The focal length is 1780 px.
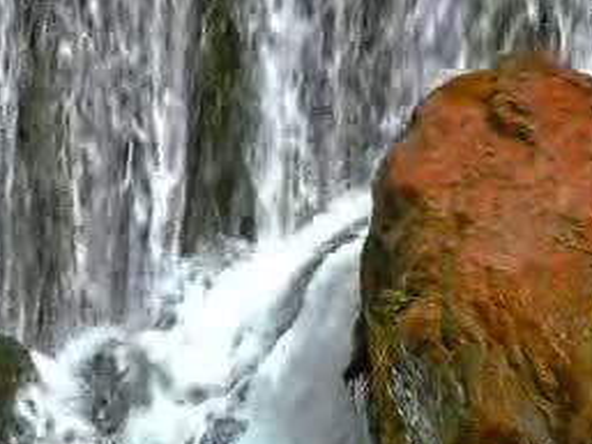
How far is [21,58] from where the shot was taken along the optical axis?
11.1m

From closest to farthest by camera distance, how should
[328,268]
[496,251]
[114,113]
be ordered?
1. [496,251]
2. [328,268]
3. [114,113]

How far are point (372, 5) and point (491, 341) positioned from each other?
219 inches

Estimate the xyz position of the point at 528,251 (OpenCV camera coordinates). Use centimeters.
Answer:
(85, 11, 658)

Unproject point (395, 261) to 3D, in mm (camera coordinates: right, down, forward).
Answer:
(375, 149, 6776)

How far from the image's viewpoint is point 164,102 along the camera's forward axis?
11.3m

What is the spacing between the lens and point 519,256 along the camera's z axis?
6.54 metres

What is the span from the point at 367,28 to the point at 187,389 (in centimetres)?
325

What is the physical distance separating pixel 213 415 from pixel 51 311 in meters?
2.26

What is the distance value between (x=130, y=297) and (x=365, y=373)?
374 cm

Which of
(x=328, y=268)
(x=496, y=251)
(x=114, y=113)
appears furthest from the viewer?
(x=114, y=113)

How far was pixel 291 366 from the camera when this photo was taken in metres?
8.57

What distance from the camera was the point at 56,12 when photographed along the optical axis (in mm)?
11184

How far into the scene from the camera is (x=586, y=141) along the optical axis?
7134mm

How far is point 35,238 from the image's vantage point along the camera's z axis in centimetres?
1089

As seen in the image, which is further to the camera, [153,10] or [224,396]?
[153,10]

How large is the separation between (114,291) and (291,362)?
258 centimetres

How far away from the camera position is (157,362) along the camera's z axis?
9637 mm

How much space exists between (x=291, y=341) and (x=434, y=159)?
1918mm

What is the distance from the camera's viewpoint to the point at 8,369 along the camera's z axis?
9.03m

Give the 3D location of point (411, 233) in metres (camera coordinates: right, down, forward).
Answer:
(0.44, 0.04, 6.78)

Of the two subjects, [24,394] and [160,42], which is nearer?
[24,394]
